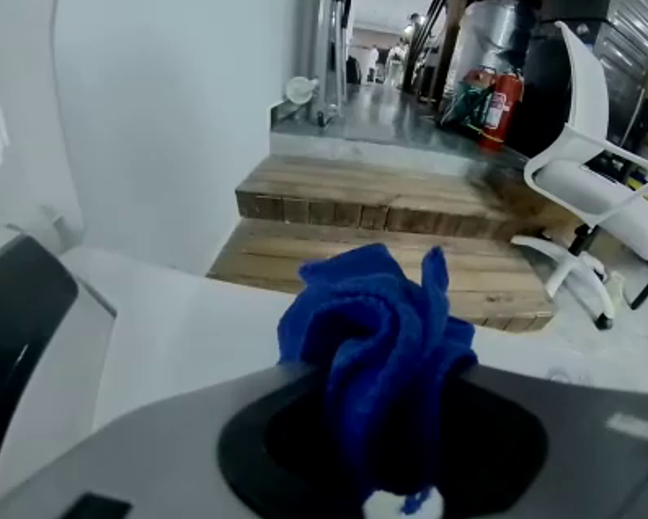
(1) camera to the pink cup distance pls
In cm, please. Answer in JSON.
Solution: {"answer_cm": null}
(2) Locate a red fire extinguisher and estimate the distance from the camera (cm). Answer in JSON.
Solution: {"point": [500, 110], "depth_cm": 93}
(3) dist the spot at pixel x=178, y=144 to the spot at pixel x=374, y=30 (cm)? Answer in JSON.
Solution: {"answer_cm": 519}
